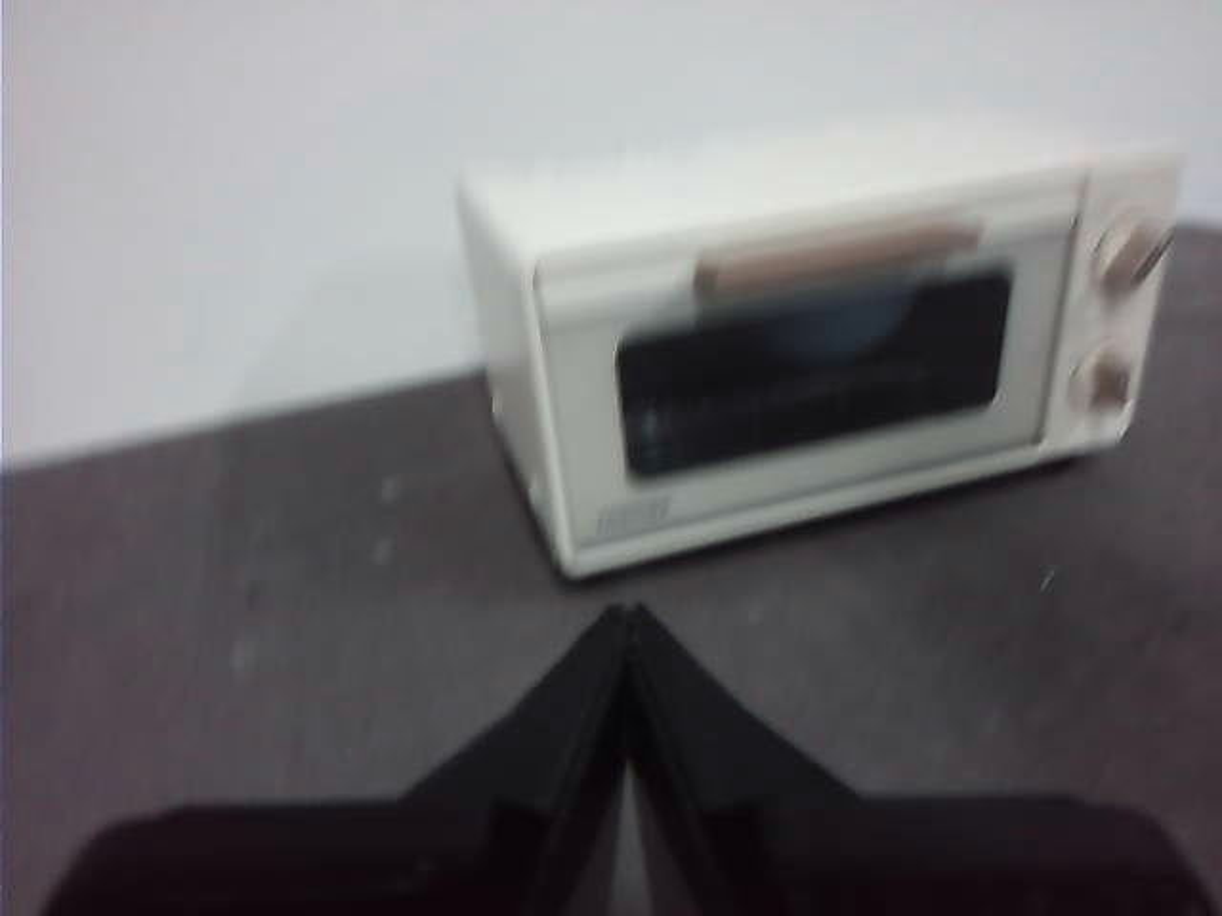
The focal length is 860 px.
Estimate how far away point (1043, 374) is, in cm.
49.7
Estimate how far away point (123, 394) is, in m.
0.681
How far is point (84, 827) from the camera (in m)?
0.387
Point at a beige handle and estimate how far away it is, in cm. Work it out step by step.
Position in the image: (791, 266)
Edges: (696, 280), (978, 236)
Apparent size = √((978 − 696)² + (280 − 236)²) = 285 px
Actual size ≈ 14.5 cm
Depth = focal length × actual size ÷ apparent size = 860 × 14.5 ÷ 285 = 43.8 cm
